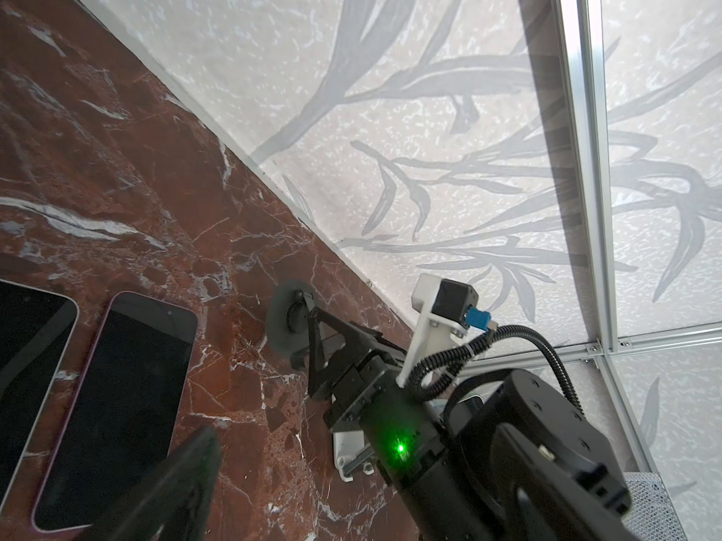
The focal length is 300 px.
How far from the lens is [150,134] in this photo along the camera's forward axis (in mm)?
309

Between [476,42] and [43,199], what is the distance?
41.9 centimetres

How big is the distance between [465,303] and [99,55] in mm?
400

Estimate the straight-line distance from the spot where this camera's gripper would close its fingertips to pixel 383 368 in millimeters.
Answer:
138

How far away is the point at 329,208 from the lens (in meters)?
0.516

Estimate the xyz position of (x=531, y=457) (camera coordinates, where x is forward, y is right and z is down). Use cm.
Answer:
(7.7, 4.3, 4.4)

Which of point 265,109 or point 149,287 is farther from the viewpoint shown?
point 265,109

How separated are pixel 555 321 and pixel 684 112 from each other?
479mm

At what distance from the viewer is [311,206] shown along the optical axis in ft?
1.691

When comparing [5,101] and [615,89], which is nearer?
[5,101]

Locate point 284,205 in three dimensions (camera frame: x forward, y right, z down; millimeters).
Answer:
(459, -116, -92)

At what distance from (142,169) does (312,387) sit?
0.838 ft

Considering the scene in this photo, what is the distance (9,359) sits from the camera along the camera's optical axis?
184mm

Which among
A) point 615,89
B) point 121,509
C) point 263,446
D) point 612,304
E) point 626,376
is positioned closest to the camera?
point 121,509

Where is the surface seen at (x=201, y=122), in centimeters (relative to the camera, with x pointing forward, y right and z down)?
(36.7, -19.5, -16.9)

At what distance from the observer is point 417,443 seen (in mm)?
212

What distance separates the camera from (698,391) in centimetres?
66.1

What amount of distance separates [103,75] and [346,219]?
1.126 ft

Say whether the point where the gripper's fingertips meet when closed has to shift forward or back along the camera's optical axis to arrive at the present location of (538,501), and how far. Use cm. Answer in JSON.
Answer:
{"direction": "back", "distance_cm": 2.2}

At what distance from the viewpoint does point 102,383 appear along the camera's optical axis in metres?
0.218

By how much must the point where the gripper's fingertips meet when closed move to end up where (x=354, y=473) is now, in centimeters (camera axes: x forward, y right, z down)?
(30.0, -0.6, 19.5)

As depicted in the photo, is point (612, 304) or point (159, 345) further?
point (612, 304)

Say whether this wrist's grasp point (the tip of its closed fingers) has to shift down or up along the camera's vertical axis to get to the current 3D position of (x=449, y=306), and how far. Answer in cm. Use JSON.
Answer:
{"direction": "up", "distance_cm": 2.4}

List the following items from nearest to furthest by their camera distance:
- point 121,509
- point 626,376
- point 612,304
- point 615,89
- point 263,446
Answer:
point 121,509
point 263,446
point 615,89
point 612,304
point 626,376

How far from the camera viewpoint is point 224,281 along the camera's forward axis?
335 mm

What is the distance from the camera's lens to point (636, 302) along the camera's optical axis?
657 mm

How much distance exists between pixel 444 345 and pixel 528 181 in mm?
335
